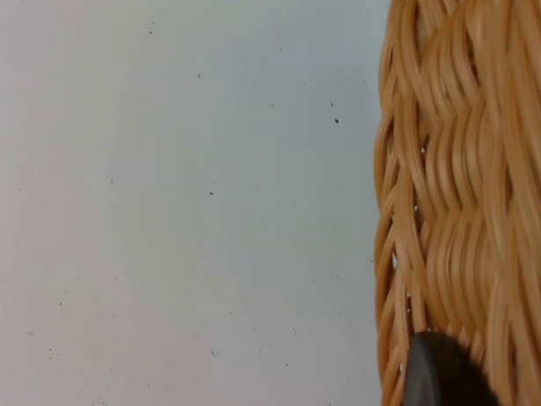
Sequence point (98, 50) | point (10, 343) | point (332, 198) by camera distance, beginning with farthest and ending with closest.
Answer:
point (332, 198)
point (98, 50)
point (10, 343)

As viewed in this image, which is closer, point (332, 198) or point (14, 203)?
point (14, 203)

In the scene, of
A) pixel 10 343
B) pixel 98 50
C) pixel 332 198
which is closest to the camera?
pixel 10 343

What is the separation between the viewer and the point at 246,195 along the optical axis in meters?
0.296

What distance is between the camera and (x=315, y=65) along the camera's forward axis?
1.093 ft

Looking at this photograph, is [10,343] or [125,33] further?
[125,33]

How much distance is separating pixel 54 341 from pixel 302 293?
12.9cm

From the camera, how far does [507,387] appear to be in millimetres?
84

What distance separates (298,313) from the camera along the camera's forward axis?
29.7 cm

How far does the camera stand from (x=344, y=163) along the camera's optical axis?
1.080 feet

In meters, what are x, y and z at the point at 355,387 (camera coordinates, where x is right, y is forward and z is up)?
(0.048, 0.304, -0.104)

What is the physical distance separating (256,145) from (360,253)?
3.51 inches

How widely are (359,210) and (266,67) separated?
101 mm

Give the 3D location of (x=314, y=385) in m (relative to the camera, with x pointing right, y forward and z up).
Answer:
(0.024, 0.293, -0.099)

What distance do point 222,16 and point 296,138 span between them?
8.1 cm

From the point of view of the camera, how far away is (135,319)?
0.849 ft

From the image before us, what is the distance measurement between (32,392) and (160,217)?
0.097 metres

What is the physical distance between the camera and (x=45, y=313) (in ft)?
0.796

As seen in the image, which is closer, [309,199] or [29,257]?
[29,257]

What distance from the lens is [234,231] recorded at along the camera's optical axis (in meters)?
0.289

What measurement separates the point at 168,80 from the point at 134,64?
0.019 metres

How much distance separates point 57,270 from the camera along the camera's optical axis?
0.248 m

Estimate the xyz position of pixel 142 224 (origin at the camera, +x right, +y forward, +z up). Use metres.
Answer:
(-0.063, 0.269, -0.011)
